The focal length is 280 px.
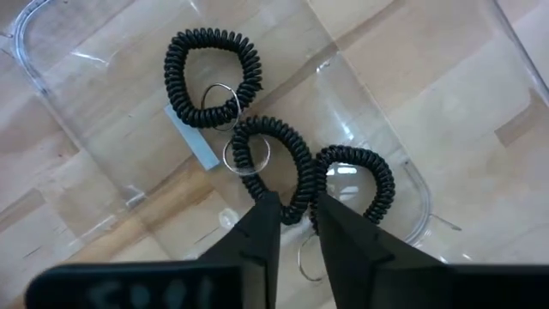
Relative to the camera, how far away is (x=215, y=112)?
0.463 feet

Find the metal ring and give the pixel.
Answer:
[246, 154]

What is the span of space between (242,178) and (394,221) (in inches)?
3.60

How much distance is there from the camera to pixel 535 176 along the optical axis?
0.163 meters

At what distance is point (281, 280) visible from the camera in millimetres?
163

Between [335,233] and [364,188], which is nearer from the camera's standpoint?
[335,233]

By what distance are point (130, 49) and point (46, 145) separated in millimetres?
72

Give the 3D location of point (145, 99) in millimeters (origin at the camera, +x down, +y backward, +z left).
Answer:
(-32, -154, 73)

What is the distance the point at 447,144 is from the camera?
160mm

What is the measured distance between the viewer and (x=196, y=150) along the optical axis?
15.6cm

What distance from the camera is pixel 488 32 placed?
15.6cm

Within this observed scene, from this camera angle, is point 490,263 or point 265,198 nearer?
point 265,198

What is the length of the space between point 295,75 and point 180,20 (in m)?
0.070

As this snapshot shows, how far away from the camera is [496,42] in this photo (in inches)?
6.16

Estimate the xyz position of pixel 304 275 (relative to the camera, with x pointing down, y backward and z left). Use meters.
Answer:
(0.069, -0.163, -0.016)

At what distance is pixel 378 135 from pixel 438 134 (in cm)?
3.5

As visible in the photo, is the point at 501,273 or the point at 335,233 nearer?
the point at 501,273

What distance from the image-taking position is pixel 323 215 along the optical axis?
94 mm
